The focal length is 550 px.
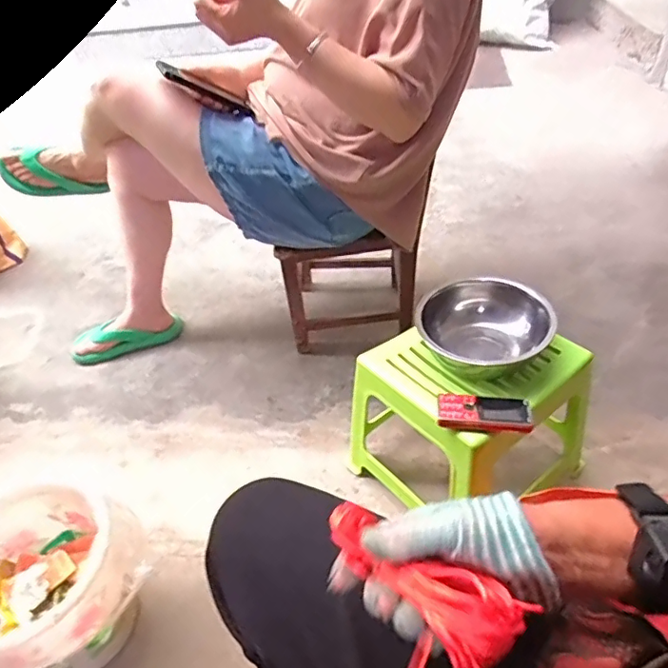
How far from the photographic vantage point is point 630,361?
44.97 inches

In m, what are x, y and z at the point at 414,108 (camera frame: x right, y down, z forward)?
(0.117, -0.328, 0.802)

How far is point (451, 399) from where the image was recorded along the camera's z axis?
761 millimetres

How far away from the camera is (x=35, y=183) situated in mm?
1325

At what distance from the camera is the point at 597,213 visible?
1.44 m

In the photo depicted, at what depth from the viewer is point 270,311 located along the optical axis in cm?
140.1

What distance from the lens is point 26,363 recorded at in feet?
4.53

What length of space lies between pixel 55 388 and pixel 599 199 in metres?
1.45

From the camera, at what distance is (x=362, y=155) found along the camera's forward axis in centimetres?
91.8

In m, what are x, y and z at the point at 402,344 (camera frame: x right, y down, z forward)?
(0.113, 0.018, 0.899)

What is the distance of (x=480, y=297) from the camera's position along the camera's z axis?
87.3 centimetres

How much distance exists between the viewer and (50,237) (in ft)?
5.90

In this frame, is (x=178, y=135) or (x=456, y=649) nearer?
(x=456, y=649)

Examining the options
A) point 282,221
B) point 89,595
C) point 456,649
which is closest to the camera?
point 456,649

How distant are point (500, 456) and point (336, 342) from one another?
0.48 m

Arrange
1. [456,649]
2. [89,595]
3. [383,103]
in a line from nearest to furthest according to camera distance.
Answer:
[456,649], [89,595], [383,103]

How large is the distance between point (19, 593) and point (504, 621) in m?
0.73

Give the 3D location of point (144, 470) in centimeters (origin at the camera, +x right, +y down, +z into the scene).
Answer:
(-38.0, 27.4, 110.3)

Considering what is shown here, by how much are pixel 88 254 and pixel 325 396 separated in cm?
95.9

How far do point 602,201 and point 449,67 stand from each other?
2.750 ft

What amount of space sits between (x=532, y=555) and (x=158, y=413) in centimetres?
102.8

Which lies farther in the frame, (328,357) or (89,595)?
(328,357)

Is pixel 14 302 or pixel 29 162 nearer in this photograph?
pixel 29 162
